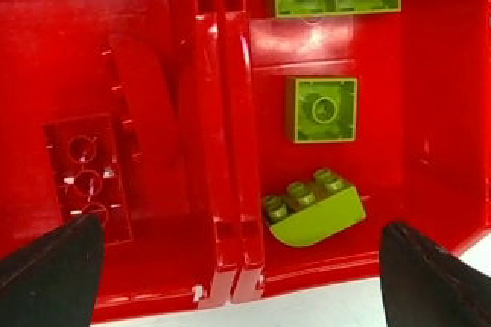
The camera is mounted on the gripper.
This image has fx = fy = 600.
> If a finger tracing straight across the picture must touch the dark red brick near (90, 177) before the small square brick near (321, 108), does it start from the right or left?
left
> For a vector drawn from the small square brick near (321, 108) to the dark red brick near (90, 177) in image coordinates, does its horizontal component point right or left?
left
